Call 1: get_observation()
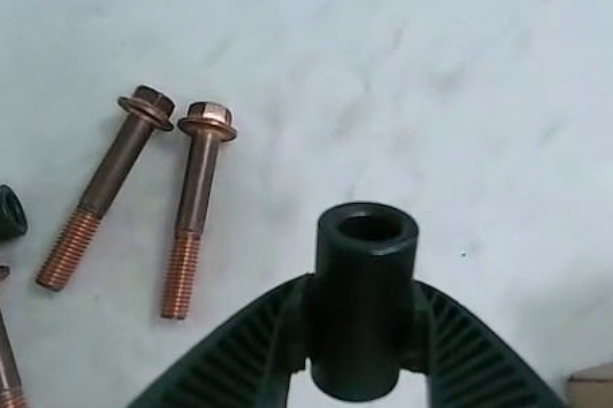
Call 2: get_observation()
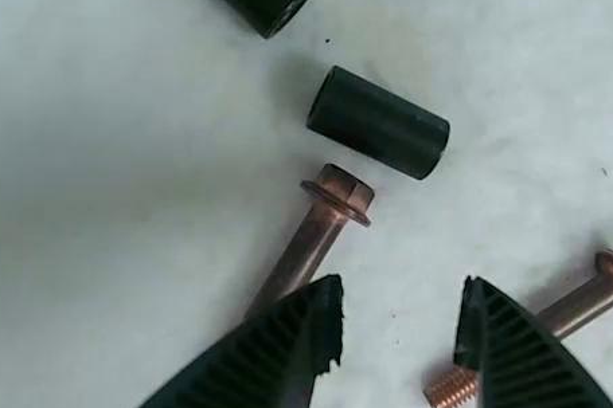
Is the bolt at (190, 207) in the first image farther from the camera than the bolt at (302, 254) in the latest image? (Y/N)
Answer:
Y.
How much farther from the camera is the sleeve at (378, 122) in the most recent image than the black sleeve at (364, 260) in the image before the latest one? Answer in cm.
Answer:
3.8 centimetres.
